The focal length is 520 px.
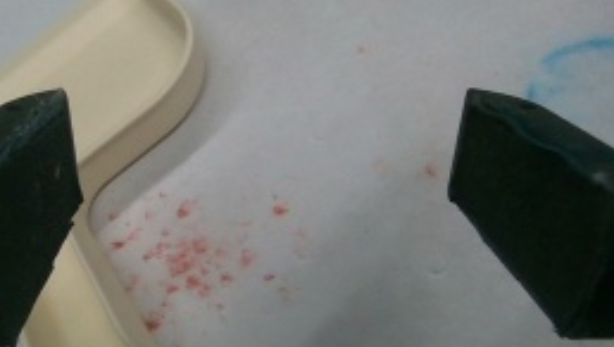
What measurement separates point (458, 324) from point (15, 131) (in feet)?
0.363

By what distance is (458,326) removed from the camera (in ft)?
0.442

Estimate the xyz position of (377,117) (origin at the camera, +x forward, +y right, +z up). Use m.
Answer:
(0.169, 0.022, 0.018)

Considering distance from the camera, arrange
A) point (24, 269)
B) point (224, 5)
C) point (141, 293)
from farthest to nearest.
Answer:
point (224, 5)
point (141, 293)
point (24, 269)

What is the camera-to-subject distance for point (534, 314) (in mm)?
133

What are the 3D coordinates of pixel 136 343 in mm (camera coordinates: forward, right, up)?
(131, -44, -44)

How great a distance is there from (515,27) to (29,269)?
16.0 cm

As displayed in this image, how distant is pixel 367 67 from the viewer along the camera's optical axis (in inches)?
7.06

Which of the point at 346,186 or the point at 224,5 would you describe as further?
the point at 224,5

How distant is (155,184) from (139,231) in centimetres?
1.8

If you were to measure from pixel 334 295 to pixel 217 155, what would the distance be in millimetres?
62

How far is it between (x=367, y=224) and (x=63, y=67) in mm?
151

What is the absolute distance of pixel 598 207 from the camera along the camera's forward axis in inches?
3.02

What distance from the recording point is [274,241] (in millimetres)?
155

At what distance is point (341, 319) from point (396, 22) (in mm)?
105

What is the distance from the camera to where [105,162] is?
16.8 centimetres

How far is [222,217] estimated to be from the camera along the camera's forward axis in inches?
6.40

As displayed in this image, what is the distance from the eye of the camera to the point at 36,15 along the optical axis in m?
0.240

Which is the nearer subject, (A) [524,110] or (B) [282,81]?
(A) [524,110]

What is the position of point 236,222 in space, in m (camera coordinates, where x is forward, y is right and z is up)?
(0.161, -0.022, -0.015)

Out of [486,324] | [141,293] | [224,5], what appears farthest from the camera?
[224,5]

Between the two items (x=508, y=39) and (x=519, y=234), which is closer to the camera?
(x=519, y=234)

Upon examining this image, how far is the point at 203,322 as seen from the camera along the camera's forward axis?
0.147 m
